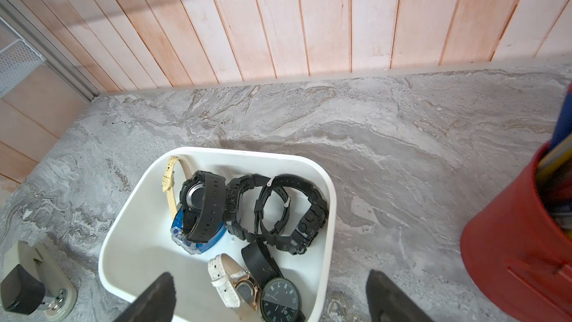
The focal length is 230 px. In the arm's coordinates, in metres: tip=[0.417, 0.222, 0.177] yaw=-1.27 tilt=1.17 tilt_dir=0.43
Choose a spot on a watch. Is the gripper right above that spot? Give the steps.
Watch: at (294, 243)
Going straight down, the gripper lands at: (313, 316)
Gap right in the picture ≈ -0.015 m
Gap up in the picture ≈ 0.056 m
Picture right, in the arm's axes = (cos(yaw), sin(yaw)) = (cos(-1.27), sin(-1.27)) = (0.296, -0.955)
Picture up, in the arm's axes = (-sin(yaw), cos(yaw)) = (0.955, 0.296)
Move = gap right × picture right + gap up × picture up = -0.015 × (0.296, -0.955) + 0.056 × (0.955, 0.296) = (0.049, 0.031) m
Target = tip + move = (0.417, 0.222) + (0.049, 0.031) = (0.466, 0.253) m
Distance to move = √(0.049² + 0.031²) = 0.058 m
Lined up (within 0.02 m)? 0.058 ≥ 0.02, so no
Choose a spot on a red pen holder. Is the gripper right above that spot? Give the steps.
Red pen holder: at (531, 270)
Going straight down, the gripper lands at: (313, 316)
Gap right in the picture ≈ 0.138 m
Gap up in the picture ≈ 0.018 m
Picture right, in the arm's axes = (cos(yaw), sin(yaw)) = (cos(-1.27), sin(-1.27)) = (0.296, -0.955)
Picture up, in the arm's axes = (-sin(yaw), cos(yaw)) = (0.955, 0.296)
Move = gap right × picture right + gap up × picture up = 0.138 × (0.296, -0.955) + 0.018 × (0.955, 0.296) = (0.058, -0.126) m
Target = tip + move = (0.417, 0.222) + (0.058, -0.126) = (0.475, 0.096) m
Distance to move = √(0.058² + (-0.126)²) = 0.139 m
Lined up (within 0.02 m)? 0.139 ≥ 0.02, so no
